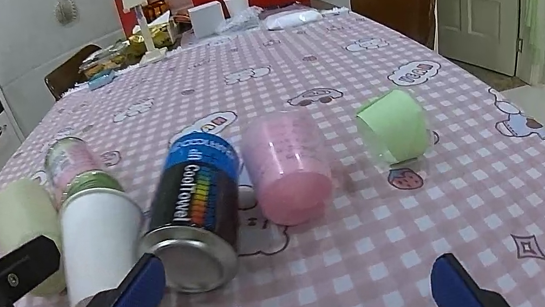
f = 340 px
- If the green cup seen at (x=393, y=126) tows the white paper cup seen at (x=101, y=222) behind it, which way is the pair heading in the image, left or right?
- right
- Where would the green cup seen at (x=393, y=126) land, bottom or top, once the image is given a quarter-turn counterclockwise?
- top
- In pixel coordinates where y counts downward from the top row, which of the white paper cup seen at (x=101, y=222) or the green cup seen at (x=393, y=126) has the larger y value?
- the white paper cup
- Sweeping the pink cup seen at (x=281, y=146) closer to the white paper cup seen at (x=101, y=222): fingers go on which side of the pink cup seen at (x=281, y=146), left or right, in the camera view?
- right
